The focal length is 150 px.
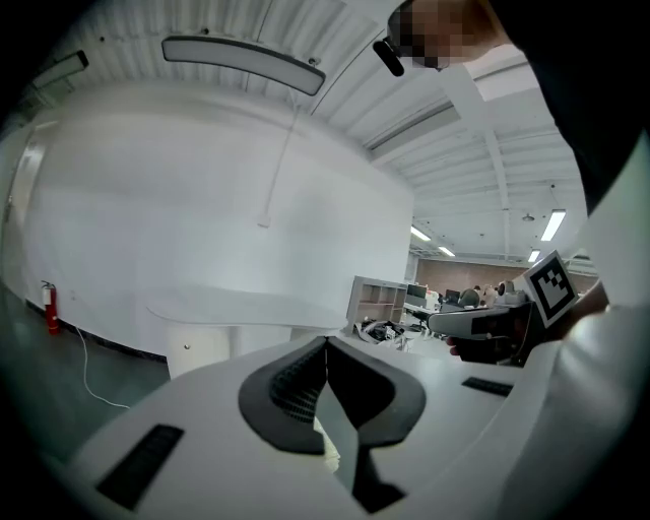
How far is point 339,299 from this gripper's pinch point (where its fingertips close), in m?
1.407

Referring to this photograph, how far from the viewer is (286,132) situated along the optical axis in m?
1.094

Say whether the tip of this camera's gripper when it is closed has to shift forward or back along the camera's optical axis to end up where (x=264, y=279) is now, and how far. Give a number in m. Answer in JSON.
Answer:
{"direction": "forward", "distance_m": 1.017}

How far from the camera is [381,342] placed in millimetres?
1203

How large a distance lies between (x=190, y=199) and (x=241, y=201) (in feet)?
1.213

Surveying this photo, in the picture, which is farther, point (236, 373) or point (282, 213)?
point (282, 213)

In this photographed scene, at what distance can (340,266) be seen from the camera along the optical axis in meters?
1.447

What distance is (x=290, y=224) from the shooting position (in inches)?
46.97

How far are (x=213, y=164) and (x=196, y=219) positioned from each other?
435 millimetres

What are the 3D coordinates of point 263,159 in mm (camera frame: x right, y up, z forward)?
(-491, 809, 1039)

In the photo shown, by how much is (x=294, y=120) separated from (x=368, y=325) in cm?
209.9

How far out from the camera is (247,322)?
654 millimetres

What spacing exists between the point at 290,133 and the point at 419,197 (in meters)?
2.119

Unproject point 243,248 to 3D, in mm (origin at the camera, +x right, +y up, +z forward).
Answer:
(-598, 98, 1036)

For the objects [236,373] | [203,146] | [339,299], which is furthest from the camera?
[339,299]

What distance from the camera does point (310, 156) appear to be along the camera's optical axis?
121.6 cm

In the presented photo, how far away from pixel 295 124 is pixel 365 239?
1.316 m

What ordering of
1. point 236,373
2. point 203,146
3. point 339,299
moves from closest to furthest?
point 236,373 → point 203,146 → point 339,299

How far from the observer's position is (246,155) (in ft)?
3.190

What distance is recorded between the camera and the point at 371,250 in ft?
5.310

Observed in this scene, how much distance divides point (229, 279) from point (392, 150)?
6.214 ft

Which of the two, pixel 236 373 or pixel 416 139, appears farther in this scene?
pixel 416 139

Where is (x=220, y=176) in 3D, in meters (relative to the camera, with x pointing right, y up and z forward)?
(-0.761, 0.624, 0.906)

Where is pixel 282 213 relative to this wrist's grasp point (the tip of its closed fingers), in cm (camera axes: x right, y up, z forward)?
(-34.3, 43.2, 104.5)

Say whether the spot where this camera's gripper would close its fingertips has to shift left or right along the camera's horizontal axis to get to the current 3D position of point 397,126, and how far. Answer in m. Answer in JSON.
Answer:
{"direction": "right", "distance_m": 0.690}

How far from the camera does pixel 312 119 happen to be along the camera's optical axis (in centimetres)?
118.5
